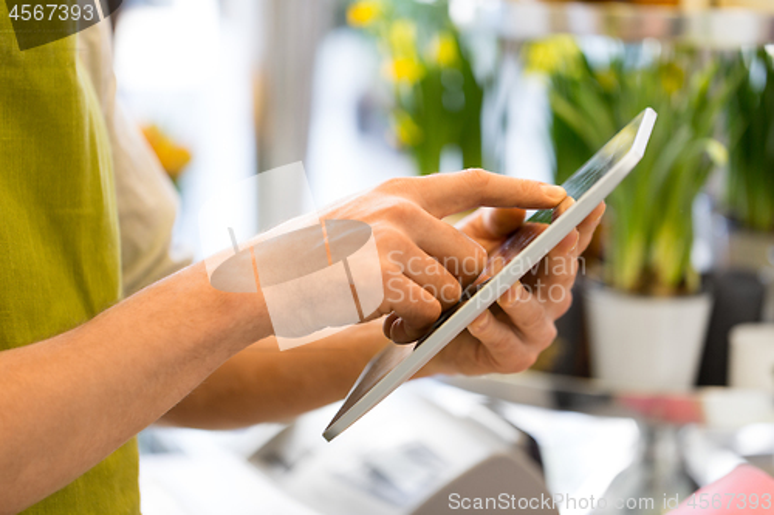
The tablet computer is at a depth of 23.1 inches.
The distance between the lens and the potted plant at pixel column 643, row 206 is 47.7 inches.
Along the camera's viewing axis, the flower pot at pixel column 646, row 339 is 46.2 inches out.
